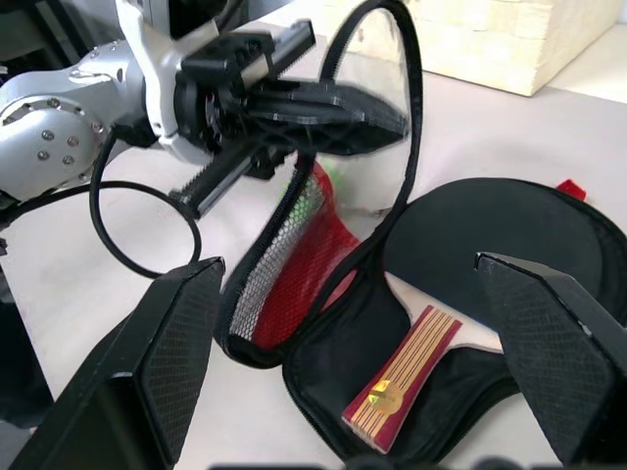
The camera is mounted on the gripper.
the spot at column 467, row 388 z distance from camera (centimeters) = 21.8
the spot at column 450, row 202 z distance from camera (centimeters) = 31.6
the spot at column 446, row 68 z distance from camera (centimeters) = 48.0
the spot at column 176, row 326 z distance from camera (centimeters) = 7.3
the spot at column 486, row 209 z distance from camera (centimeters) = 30.7
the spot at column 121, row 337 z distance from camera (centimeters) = 6.6
